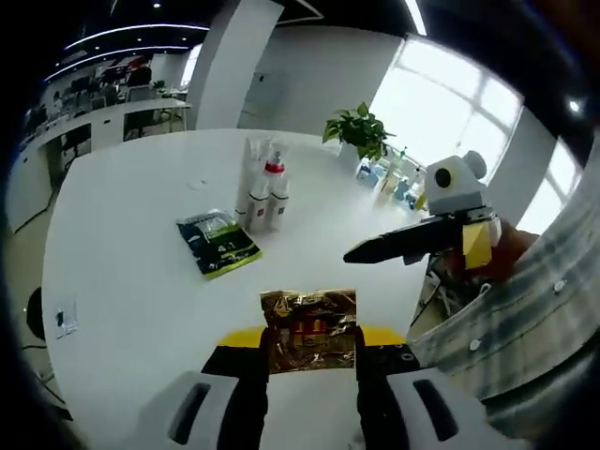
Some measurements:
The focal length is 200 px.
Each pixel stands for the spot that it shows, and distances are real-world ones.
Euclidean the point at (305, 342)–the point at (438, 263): 203 cm
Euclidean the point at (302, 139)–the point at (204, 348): 134 cm
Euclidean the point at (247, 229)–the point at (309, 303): 29 cm
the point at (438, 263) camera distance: 166 cm
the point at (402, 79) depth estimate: 164 cm
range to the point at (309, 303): 12 cm
